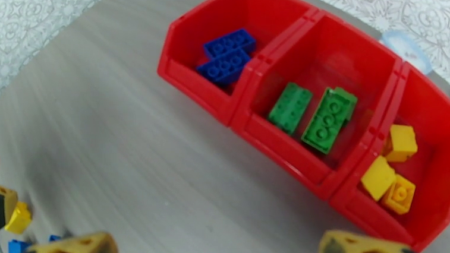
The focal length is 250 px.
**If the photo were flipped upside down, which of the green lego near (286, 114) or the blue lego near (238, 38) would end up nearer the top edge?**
the green lego

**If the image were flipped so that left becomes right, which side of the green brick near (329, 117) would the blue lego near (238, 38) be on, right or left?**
right

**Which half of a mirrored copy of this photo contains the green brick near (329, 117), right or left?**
left

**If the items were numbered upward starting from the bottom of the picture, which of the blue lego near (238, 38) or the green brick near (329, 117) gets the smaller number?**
the green brick

